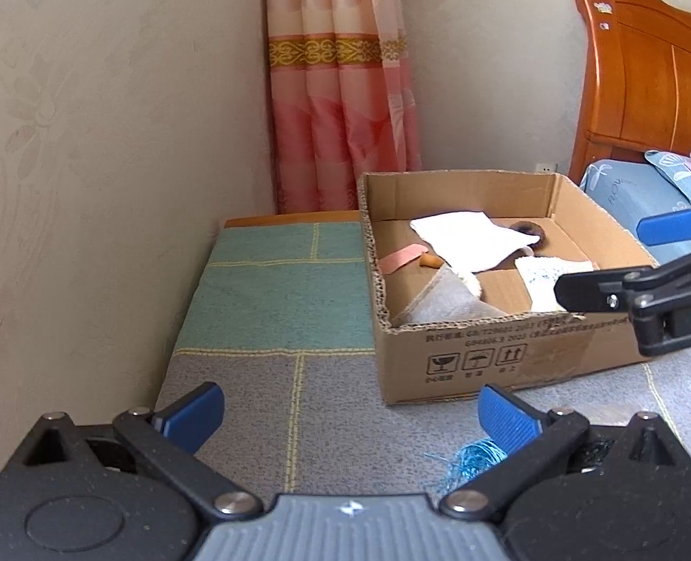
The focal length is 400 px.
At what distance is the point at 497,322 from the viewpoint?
0.726ft

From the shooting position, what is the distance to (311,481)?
0.226 m

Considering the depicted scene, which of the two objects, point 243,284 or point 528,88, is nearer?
point 243,284

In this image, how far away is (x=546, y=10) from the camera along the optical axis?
905 millimetres

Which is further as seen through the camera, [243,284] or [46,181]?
[243,284]

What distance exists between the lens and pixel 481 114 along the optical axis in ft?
3.734

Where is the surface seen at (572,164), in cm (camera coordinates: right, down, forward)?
(75.4, -39.3, 112.0)

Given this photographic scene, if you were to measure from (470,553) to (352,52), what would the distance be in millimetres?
820

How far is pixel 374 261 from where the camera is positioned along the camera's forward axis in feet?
0.921

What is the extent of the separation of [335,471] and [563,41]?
135.7 centimetres

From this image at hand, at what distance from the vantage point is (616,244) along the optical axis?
321mm

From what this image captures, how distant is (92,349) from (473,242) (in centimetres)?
34.9

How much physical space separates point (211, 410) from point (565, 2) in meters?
1.413

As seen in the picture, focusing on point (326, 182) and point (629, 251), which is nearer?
point (629, 251)

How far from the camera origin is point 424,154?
4.007ft

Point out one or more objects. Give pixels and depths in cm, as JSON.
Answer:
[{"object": "grey patchwork mat", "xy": [260, 408], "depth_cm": 27.1}]

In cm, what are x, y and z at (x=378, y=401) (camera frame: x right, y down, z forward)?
(2.4, 8.6, 27.3)

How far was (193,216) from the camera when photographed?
404 millimetres
